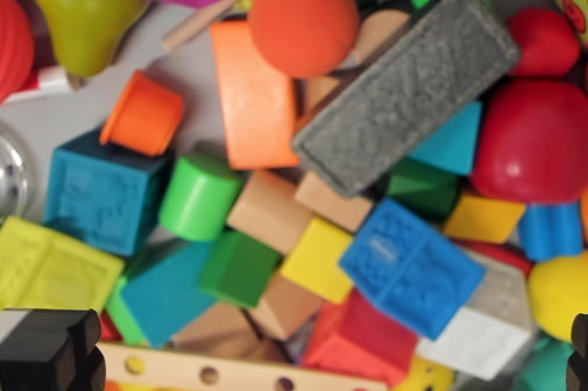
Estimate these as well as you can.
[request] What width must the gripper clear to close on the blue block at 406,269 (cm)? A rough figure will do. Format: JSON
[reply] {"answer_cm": 5}
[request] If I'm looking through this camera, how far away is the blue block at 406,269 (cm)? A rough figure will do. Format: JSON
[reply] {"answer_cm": 32}
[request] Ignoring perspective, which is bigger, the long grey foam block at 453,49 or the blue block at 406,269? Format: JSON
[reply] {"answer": "long grey foam block"}
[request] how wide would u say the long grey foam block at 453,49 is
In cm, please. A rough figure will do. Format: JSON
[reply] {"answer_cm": 5}
